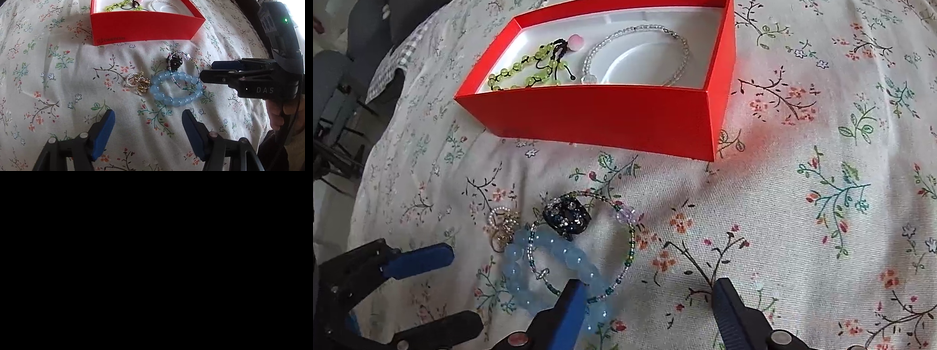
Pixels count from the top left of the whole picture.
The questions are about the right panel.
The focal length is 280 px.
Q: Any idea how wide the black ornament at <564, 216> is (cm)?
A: approx. 2.1 centimeters
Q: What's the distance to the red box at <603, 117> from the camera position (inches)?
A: approx. 5.3 inches
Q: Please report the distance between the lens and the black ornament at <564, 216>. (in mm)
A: approx. 144 millimeters
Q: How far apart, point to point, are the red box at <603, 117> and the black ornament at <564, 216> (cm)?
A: approx. 5.6 centimeters
